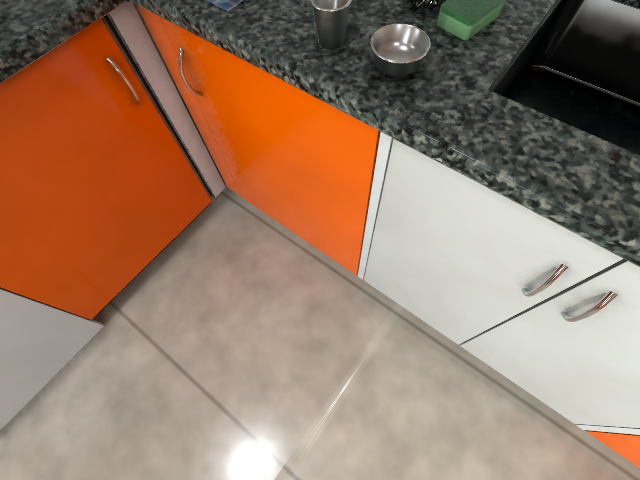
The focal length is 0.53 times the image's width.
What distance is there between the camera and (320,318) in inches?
49.05

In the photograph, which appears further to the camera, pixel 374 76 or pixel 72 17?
pixel 72 17

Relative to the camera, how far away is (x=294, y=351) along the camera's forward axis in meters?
1.201

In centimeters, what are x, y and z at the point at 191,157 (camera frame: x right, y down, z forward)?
(-42.6, -27.4, 115.9)

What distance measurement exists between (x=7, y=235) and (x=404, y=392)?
1.160 metres

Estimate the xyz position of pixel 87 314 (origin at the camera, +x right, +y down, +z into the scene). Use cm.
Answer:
(-76.4, 24.5, 114.7)

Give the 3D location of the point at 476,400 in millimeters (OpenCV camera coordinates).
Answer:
(498, 511, 1111)

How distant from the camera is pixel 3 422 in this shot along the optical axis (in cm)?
110.6

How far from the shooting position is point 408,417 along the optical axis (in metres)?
1.099

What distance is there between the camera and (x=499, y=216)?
1.793 feet

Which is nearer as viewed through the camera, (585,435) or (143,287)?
(585,435)

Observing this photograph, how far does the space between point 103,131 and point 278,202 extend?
50.7 centimetres

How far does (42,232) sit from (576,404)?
4.612 ft

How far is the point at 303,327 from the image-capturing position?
123.5 cm

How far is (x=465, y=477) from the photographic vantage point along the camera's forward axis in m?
1.025

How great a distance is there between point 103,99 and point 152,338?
80.6cm

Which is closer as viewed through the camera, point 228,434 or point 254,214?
point 228,434

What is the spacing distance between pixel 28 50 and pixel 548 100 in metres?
1.053

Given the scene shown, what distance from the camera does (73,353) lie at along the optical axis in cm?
119.4

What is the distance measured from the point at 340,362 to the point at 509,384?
1.795ft

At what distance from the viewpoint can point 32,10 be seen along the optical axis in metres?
0.660

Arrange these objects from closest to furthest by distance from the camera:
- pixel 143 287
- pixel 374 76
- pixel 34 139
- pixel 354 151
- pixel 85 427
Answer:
pixel 374 76 → pixel 354 151 → pixel 34 139 → pixel 85 427 → pixel 143 287

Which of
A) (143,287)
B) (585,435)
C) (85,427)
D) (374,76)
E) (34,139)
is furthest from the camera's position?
(143,287)
